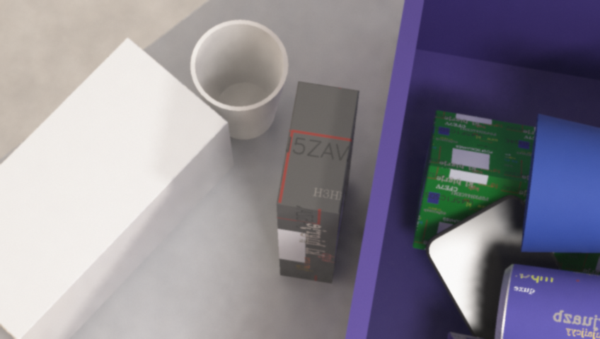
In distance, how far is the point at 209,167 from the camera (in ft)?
3.31

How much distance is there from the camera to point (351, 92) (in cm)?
87.6

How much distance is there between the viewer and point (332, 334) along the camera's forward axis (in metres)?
1.02

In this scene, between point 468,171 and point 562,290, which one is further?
point 468,171

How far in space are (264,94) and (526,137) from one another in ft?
0.67

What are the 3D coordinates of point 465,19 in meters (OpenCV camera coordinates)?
(0.119, -0.108, 1.018)

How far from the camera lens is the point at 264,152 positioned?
41.97 inches

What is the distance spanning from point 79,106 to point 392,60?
25.4 centimetres

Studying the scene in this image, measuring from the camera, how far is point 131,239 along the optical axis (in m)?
0.98

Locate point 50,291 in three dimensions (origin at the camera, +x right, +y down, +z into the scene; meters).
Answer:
(-0.164, 0.080, 0.932)

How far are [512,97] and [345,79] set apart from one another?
0.13 metres

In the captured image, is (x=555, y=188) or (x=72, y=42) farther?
(x=72, y=42)

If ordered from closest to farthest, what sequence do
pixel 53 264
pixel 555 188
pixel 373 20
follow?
pixel 555 188 < pixel 53 264 < pixel 373 20

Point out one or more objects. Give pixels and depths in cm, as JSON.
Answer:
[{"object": "cup", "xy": [240, 75], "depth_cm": 106.7}]

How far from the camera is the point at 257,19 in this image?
3.603 feet

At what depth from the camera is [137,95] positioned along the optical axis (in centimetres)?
97.4

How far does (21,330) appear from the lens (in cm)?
92.5

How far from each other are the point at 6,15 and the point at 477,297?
115.1cm
